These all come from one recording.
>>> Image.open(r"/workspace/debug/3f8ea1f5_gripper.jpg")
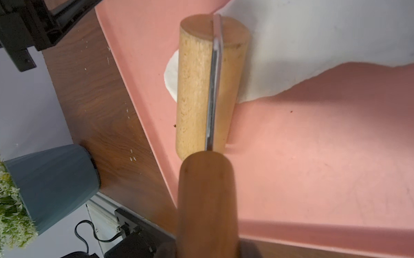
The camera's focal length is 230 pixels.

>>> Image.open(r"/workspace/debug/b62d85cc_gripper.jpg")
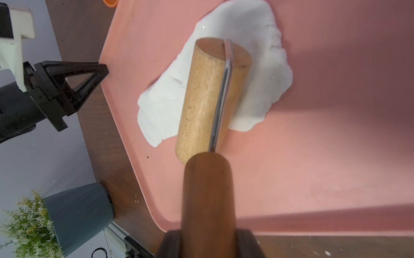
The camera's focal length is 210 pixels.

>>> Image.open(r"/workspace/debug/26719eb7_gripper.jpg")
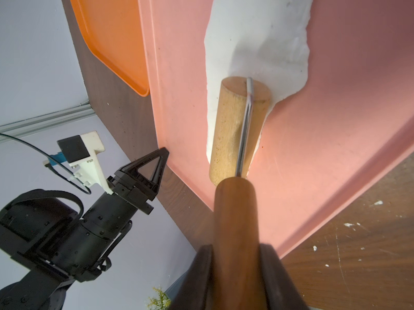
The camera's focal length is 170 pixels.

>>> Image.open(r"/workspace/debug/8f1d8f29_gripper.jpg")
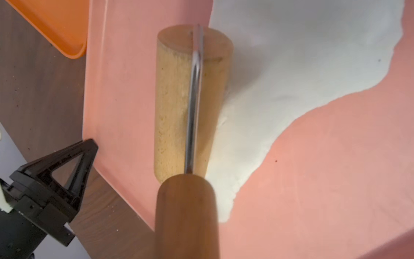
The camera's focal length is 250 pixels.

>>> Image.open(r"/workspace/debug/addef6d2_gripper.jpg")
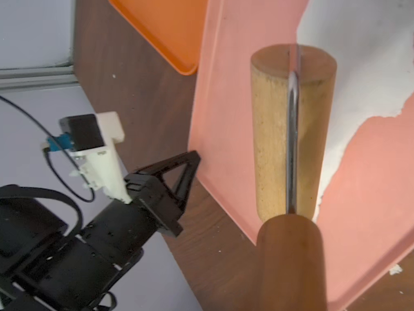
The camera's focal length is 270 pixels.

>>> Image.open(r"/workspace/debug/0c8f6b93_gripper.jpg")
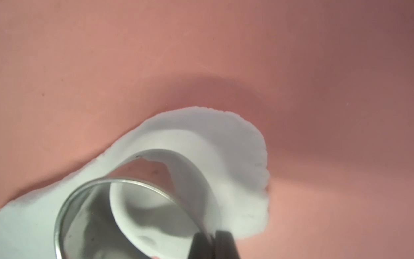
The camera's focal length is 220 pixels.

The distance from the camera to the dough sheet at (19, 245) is 164 mm.
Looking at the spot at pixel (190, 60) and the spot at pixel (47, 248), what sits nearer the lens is the spot at pixel (190, 60).
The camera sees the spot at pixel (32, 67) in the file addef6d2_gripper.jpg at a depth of 742 mm.
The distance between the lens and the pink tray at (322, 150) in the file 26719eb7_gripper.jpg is 134 mm.
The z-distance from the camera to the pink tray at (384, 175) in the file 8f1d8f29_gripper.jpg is 156 mm.
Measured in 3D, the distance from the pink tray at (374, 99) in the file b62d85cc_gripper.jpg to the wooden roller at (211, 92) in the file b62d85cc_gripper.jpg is 87 mm.
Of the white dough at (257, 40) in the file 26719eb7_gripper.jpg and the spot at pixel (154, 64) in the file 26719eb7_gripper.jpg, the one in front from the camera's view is the white dough at (257, 40) in the file 26719eb7_gripper.jpg.
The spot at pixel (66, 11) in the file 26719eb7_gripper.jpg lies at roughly 471 mm from the camera.
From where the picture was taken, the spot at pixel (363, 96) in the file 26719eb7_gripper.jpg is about 102 mm away.
